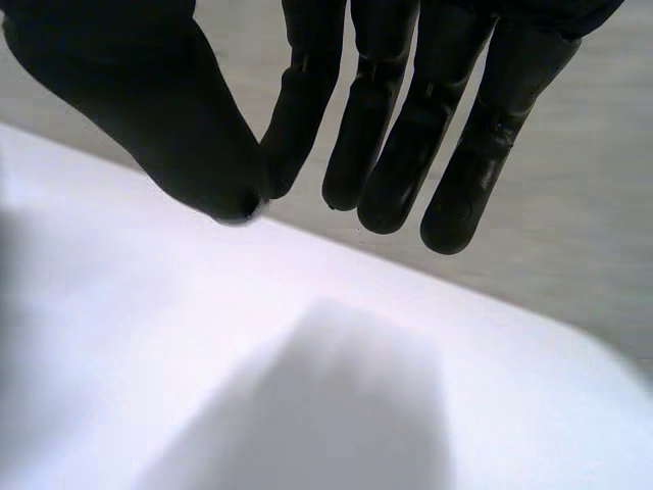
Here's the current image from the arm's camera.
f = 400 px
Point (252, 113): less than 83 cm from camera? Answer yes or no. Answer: yes
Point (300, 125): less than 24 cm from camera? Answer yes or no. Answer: yes
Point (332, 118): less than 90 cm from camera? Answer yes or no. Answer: yes
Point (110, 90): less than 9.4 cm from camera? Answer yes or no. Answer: yes
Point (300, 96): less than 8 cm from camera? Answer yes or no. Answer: no
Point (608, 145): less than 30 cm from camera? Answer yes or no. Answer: no
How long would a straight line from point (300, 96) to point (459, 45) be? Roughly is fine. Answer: 5 cm
